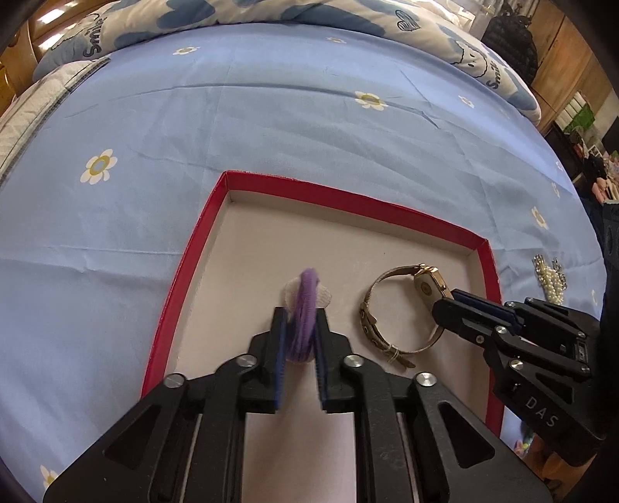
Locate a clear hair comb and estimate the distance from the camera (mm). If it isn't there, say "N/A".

N/A

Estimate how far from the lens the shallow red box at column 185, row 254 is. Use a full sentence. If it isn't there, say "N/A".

From where the picture was taken, the shallow red box at column 185, row 254 is about 114 millimeters away.

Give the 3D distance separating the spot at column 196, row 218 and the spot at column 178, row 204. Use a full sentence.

The estimated distance from the spot at column 178, row 204 to the spot at column 196, row 218 is 20 millimeters.

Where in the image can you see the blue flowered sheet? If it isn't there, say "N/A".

column 309, row 116

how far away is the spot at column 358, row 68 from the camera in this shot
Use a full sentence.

The spot at column 358, row 68 appears at a camera distance of 296 millimeters.

